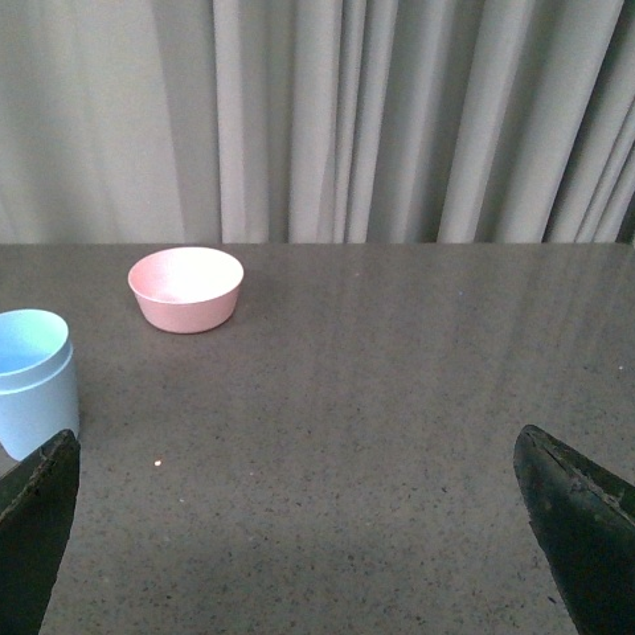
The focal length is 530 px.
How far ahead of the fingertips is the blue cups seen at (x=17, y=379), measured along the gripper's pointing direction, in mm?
Along the gripper's pointing direction, the blue cups seen at (x=17, y=379) lies ahead of the fingertips by 205 mm.
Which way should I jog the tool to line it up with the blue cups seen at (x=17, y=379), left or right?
Aligning the TCP with the blue cups seen at (x=17, y=379) requires a shift to the left.
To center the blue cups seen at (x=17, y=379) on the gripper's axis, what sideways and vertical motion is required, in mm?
The alignment correction needed for the blue cups seen at (x=17, y=379) in the end effector's frame is 163 mm left and 135 mm down.
